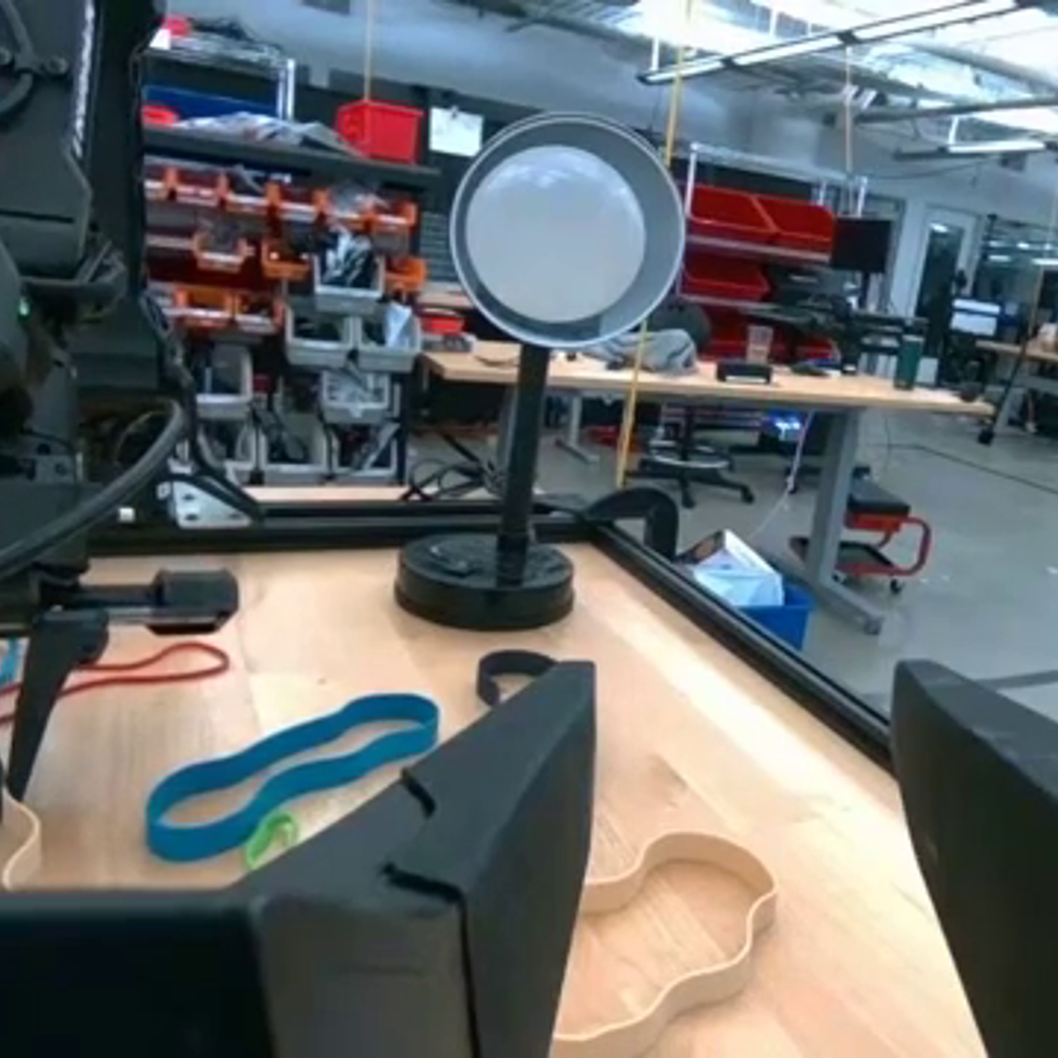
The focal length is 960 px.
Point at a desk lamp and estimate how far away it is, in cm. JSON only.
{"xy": [568, 210], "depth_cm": 49.6}
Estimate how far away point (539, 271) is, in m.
0.51
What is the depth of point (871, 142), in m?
5.33
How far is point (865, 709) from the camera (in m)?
0.55
